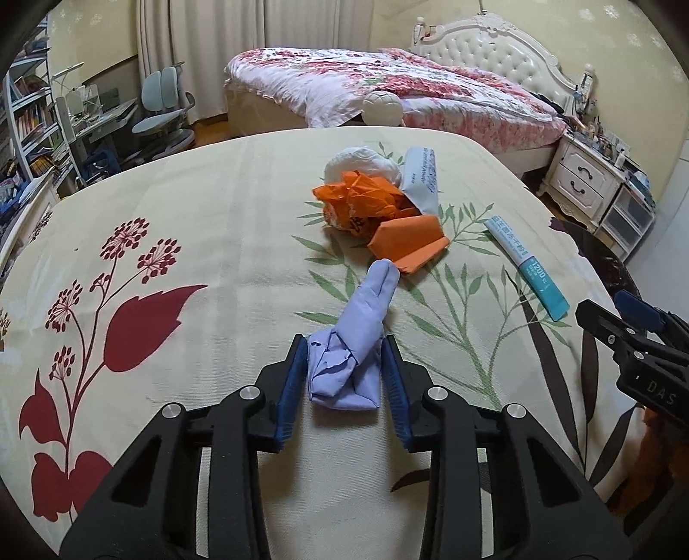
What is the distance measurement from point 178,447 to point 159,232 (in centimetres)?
19.0

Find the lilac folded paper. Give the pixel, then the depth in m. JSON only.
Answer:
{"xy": [349, 344], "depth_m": 0.106}

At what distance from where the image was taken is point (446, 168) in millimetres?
262

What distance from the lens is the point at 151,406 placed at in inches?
3.86

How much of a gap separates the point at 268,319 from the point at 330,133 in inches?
10.47

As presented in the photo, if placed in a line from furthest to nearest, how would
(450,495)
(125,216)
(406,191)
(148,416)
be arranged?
1. (125,216)
2. (406,191)
3. (148,416)
4. (450,495)

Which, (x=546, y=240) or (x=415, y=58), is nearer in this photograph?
(x=546, y=240)

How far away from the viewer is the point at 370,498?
0.083 metres

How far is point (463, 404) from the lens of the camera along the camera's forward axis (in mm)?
67

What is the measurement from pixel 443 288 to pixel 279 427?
0.125 metres

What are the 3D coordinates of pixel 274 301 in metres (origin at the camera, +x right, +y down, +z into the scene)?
(-0.040, 0.013, 0.144)

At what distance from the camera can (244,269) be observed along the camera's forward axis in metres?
0.157

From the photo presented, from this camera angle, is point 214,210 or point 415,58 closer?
point 214,210

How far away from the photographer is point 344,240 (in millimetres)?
176

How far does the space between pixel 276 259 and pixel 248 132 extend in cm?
179.6

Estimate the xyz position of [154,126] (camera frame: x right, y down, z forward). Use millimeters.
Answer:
(-1461, -1159, 1391)

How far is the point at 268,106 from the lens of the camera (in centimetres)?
87.2

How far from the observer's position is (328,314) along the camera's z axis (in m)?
0.140
